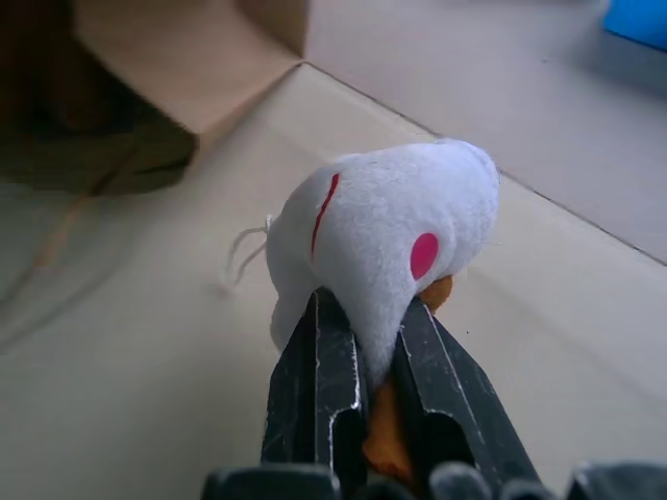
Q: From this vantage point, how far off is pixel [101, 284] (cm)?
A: 15.7 centimetres
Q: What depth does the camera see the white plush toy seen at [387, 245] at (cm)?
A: 7.2 centimetres
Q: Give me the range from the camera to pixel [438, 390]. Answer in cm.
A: 6.0 centimetres
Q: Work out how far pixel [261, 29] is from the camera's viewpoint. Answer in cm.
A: 22.3 centimetres
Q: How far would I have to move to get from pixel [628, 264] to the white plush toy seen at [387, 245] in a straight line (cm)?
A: 14.8 centimetres
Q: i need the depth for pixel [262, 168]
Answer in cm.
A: 19.3 centimetres
